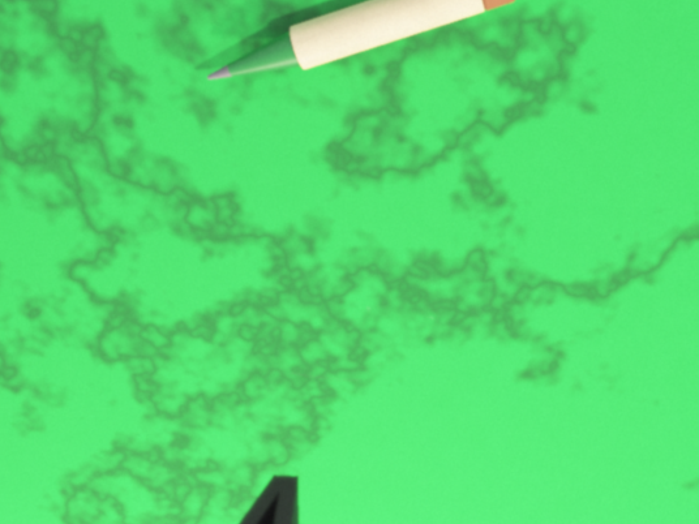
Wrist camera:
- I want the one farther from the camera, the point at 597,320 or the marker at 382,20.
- The point at 597,320
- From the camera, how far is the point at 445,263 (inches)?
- 15.1 inches
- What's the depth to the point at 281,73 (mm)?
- 340 millimeters
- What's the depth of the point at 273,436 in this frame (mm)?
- 442 millimeters
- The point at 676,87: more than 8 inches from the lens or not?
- Yes
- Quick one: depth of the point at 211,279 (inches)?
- 15.5 inches
